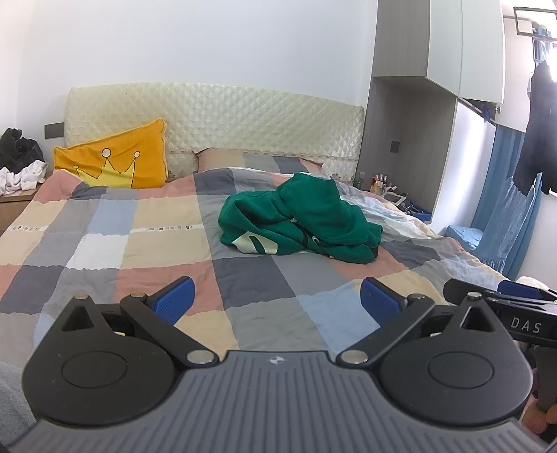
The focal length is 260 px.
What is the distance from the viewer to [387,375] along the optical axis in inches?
2.01

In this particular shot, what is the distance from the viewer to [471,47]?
1.089 m

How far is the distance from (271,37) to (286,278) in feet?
4.648

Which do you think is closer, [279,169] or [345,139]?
[279,169]

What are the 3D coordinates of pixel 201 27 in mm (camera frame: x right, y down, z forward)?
(-448, -1103, 1161)

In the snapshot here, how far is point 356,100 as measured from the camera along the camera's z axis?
1.662 m

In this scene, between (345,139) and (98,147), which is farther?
(345,139)

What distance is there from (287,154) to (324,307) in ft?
3.751

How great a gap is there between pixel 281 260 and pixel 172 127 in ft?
3.273

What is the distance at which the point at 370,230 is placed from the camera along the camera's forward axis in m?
0.872

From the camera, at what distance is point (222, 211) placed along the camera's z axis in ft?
2.542

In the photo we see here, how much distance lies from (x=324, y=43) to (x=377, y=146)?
83.6 centimetres

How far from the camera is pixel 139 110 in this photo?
1.166 meters

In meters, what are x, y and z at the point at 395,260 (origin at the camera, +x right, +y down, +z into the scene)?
(0.381, 0.134, 0.793)

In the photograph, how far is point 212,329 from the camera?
1.497 feet

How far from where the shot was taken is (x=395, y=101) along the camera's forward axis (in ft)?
5.526

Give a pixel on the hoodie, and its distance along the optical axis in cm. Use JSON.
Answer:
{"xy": [301, 218], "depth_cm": 80.8}
